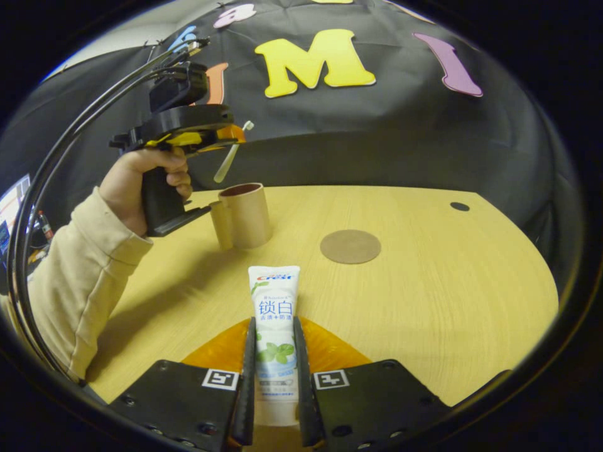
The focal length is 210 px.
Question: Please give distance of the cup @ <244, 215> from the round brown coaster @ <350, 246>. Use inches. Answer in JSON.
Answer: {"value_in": 6.7}

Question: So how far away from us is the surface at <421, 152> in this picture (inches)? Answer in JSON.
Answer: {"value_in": 17.8}

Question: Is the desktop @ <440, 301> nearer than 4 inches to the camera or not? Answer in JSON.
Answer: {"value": false}

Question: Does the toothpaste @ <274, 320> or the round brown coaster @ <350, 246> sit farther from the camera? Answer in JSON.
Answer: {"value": "round brown coaster"}

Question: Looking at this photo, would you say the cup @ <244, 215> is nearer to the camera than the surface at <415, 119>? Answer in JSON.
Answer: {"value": true}

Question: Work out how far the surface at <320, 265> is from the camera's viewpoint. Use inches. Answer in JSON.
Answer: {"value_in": 10.5}

